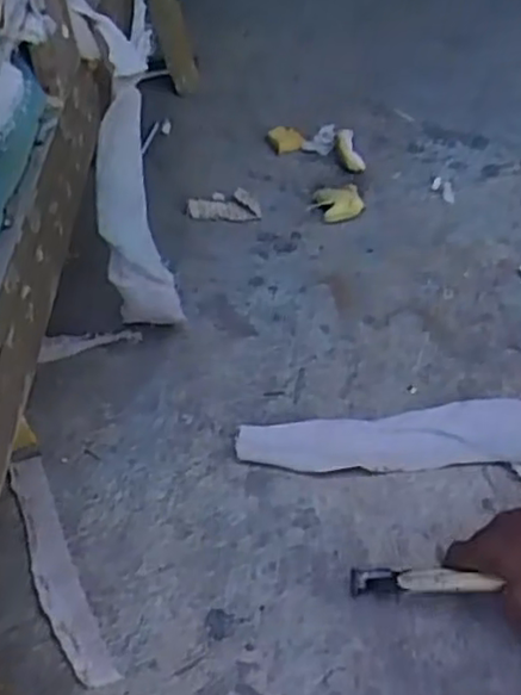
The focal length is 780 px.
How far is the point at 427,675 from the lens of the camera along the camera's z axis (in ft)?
2.035

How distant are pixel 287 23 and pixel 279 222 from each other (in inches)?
27.07

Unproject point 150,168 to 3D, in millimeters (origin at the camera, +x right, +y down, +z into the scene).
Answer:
(-152, -247, 1077)

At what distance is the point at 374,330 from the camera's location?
2.897 ft

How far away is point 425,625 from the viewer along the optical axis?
2.119ft

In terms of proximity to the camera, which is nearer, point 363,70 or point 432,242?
point 432,242

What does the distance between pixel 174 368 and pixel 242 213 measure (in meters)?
0.273

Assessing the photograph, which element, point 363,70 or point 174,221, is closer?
point 174,221

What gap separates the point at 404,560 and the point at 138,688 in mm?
247

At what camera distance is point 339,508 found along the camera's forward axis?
0.720 metres

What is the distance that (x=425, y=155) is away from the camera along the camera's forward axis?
110.9cm

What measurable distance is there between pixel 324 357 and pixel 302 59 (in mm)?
829

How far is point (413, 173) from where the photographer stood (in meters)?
1.080

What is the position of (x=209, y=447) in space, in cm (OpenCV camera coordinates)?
(-5.1, 10.0, 77.6)

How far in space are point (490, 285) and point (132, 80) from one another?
1.608 feet

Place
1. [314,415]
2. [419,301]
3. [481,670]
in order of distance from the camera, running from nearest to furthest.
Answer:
[481,670] < [314,415] < [419,301]

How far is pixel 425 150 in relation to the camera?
111.5cm

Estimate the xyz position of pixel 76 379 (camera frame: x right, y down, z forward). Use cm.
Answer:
(-19.8, 3.5, 84.0)

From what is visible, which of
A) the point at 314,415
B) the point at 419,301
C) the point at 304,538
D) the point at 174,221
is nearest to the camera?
the point at 304,538

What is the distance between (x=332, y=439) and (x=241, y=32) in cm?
101.9

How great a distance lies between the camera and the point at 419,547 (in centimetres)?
69.1

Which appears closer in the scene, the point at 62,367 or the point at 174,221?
the point at 62,367

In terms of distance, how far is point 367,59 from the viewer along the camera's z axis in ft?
4.837
